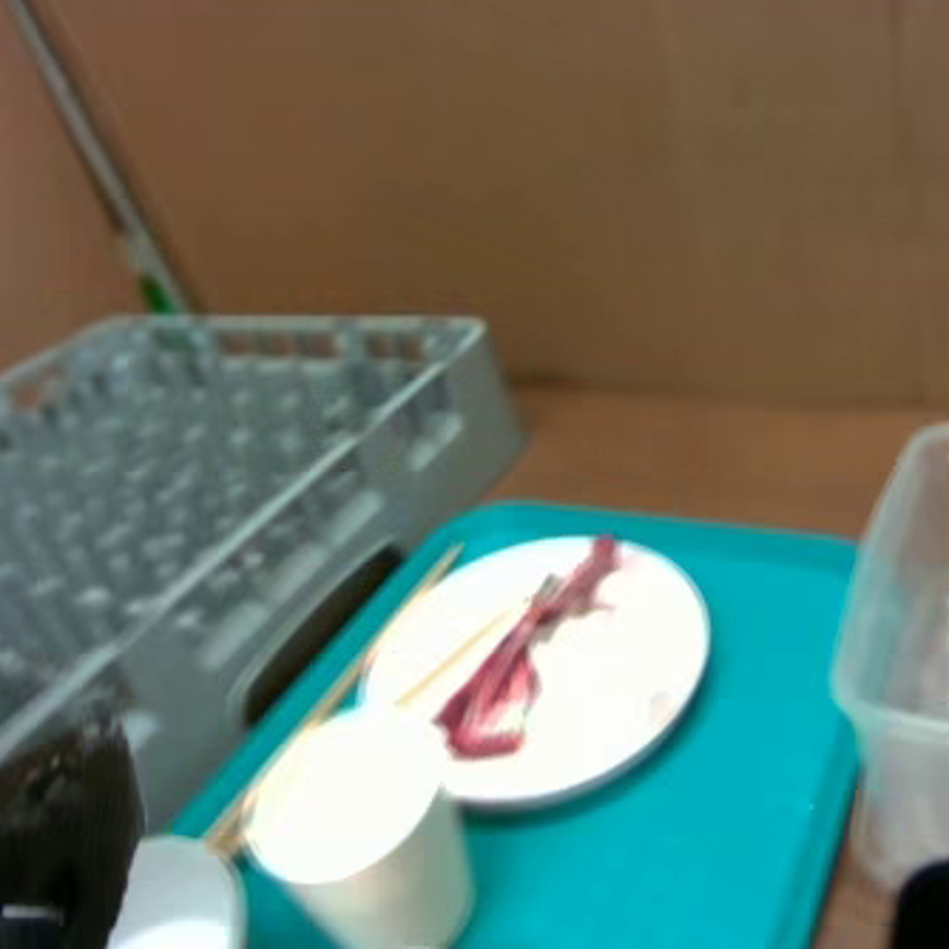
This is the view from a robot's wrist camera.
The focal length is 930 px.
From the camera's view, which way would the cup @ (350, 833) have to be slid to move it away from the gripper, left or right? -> Left.
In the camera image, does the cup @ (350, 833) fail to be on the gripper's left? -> No.
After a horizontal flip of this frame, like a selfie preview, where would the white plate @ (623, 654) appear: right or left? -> Left.
